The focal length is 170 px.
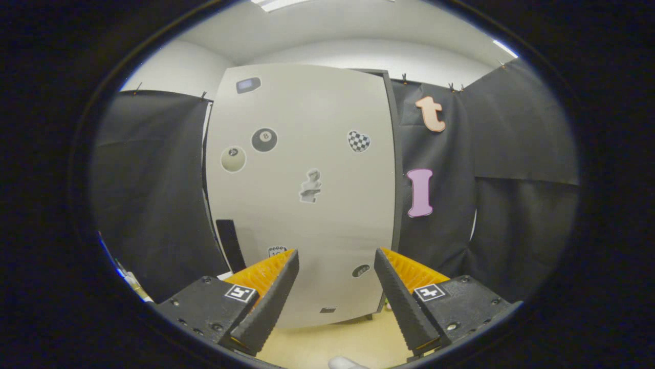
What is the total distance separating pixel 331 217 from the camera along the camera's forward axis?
29.8 cm

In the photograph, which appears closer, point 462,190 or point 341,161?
point 341,161

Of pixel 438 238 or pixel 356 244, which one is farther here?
pixel 438 238

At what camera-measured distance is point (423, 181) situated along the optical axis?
82.8 cm

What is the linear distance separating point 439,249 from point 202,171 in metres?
1.67

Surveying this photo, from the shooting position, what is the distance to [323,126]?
272 millimetres

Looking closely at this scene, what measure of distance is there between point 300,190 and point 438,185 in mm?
858

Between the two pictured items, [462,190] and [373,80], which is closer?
[373,80]

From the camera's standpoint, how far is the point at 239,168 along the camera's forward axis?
0.766ft

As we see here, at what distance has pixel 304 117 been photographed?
0.26 meters

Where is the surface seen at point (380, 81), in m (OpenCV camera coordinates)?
(0.111, -0.293, 0.298)

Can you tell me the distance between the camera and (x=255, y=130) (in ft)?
0.77

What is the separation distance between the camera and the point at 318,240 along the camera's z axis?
0.972ft

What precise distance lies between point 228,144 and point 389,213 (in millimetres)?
336

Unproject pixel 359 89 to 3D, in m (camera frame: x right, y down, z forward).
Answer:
(0.056, -0.240, 0.285)

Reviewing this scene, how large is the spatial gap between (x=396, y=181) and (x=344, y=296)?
34.5 centimetres

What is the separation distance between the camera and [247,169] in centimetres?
23.9

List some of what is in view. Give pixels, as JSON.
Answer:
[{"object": "dark vertical strip", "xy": [227, 243]}, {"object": "light wood-look floor", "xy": [327, 343]}]
